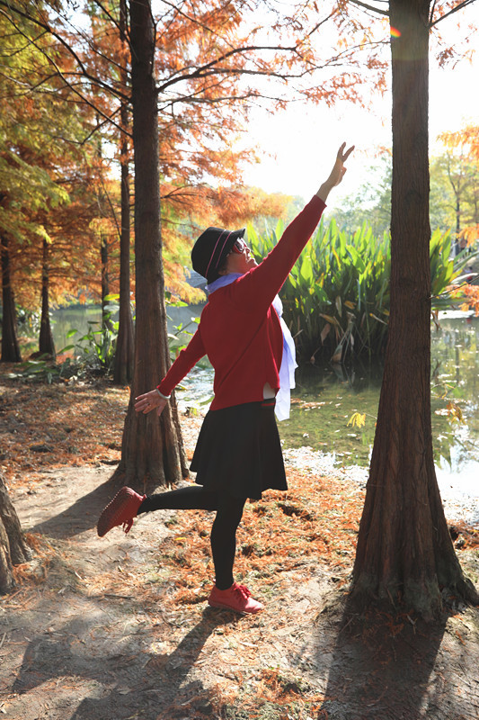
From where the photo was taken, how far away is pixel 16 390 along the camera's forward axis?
25.8ft

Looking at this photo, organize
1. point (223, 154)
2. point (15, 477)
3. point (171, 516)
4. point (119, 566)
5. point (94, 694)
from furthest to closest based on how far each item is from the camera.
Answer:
point (223, 154) > point (15, 477) > point (171, 516) > point (119, 566) > point (94, 694)

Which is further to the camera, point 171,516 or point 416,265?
point 171,516

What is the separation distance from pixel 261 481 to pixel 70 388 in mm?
6623

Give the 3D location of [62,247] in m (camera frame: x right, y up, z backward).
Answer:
(-3.81, 2.41, -11.64)

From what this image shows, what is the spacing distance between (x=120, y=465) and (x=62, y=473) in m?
0.64

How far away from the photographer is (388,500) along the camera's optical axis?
2.09 metres

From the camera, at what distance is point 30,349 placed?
16.7 metres

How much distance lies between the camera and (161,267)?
4070mm

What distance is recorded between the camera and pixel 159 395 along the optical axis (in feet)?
8.11

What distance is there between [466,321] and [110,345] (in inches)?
590

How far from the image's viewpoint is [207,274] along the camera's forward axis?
220cm

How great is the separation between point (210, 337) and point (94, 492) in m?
2.23

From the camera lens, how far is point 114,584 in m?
2.53

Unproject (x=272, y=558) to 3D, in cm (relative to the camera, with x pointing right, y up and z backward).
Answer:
(18, -106, -288)

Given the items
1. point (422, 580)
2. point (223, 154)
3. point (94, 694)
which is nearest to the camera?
point (94, 694)

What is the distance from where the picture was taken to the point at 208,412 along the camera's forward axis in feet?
7.39

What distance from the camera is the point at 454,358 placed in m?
10.9

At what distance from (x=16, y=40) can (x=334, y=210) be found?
75.9 meters

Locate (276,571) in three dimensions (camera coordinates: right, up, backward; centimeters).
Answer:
(19, -107, -272)

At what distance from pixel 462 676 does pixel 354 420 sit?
4235 millimetres

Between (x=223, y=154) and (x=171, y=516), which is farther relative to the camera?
(x=223, y=154)

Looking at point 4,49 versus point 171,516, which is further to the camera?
point 4,49
